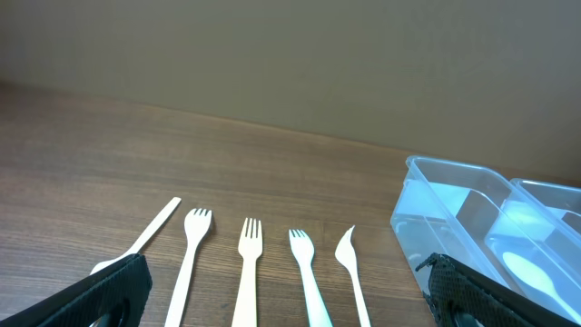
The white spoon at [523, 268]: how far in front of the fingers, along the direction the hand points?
18.9 cm

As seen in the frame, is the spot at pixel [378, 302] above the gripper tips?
no

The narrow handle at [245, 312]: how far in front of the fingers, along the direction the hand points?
10.4 cm

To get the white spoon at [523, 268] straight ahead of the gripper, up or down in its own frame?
down

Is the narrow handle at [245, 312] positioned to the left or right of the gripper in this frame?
left

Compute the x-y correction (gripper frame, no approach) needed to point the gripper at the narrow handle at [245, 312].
3.9 cm to the left, then 15.8 cm down

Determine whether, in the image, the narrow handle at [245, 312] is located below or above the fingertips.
below

